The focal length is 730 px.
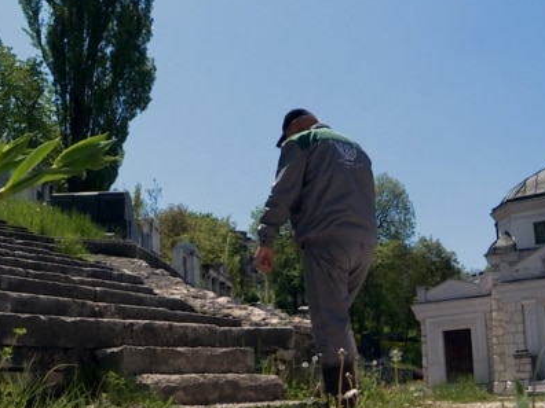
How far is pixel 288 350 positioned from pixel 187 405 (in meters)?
2.43

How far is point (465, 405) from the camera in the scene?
748 centimetres

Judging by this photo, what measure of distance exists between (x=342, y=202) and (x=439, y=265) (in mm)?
40328

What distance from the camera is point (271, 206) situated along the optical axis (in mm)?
4299

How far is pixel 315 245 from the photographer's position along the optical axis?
4236 mm

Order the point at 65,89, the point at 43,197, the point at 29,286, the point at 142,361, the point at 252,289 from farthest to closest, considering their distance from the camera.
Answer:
the point at 252,289
the point at 65,89
the point at 43,197
the point at 29,286
the point at 142,361

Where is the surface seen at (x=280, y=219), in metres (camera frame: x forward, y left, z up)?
(4.29, -0.05, -0.09)

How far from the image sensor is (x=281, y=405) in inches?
205

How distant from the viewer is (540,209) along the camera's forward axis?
28861 millimetres

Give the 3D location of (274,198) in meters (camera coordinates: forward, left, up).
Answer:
(4.29, -0.01, 0.03)

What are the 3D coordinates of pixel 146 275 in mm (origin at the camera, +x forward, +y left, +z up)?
(11566, 1968, -1126)

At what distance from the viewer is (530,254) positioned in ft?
87.3

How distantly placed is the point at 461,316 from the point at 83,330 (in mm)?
23779

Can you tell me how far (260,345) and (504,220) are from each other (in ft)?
81.7

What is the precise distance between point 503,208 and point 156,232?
54.2 ft

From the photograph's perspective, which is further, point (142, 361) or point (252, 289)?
point (252, 289)

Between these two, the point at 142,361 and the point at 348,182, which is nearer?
the point at 348,182

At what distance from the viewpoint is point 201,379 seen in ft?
18.5

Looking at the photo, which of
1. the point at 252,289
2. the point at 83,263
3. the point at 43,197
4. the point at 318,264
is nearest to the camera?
the point at 318,264

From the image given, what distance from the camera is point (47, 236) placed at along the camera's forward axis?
41.8 ft

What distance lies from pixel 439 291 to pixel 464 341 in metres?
2.23

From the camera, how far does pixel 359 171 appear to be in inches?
174

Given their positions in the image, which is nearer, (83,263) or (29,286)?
(29,286)
